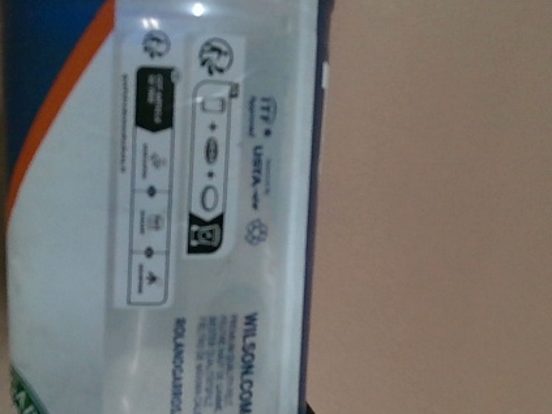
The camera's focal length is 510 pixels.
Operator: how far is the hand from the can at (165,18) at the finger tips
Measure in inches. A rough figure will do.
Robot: 5
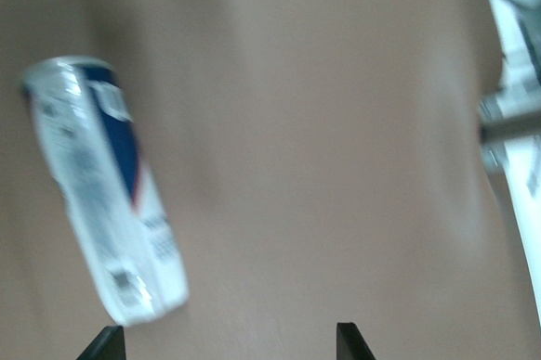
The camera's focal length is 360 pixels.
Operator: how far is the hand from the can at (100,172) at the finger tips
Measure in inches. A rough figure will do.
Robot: 7
